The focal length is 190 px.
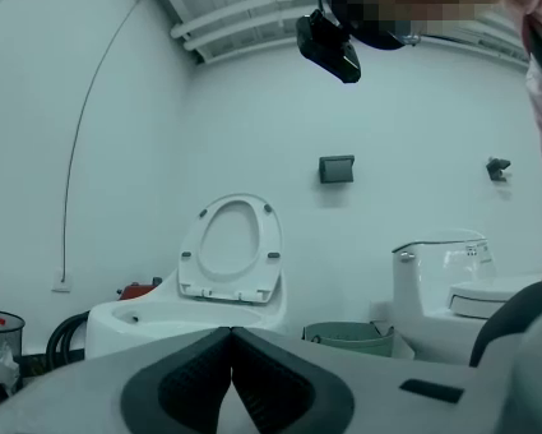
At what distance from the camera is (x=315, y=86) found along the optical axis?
132.8 centimetres

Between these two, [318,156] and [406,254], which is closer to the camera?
[406,254]

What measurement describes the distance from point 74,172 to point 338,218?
1284mm

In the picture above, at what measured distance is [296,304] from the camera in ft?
2.915

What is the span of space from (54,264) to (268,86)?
5.828ft

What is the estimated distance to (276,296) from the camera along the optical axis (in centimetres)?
53.9

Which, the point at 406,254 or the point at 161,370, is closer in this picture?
the point at 161,370

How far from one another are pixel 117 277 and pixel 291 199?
1020 millimetres

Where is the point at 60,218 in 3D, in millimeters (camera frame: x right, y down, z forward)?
(-839, -11, 494)

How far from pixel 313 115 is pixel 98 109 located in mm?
1276

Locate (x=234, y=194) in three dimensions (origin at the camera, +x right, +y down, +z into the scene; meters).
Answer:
(-0.150, -0.094, 0.780)

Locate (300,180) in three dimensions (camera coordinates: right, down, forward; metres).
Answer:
(0.167, -0.204, 1.098)

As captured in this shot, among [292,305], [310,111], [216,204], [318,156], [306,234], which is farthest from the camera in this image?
[310,111]

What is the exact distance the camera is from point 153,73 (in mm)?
1108

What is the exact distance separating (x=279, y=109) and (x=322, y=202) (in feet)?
2.478

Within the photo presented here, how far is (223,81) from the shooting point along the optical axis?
155.1cm

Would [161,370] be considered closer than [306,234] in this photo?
Yes

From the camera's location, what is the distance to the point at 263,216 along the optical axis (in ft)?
2.257

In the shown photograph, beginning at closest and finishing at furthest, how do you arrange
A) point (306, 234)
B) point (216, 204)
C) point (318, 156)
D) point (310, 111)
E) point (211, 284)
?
point (211, 284), point (216, 204), point (306, 234), point (318, 156), point (310, 111)

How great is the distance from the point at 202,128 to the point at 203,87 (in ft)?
1.911

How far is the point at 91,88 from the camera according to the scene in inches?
24.54

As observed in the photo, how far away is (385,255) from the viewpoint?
0.902 metres

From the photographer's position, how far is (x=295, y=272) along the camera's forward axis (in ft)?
3.085
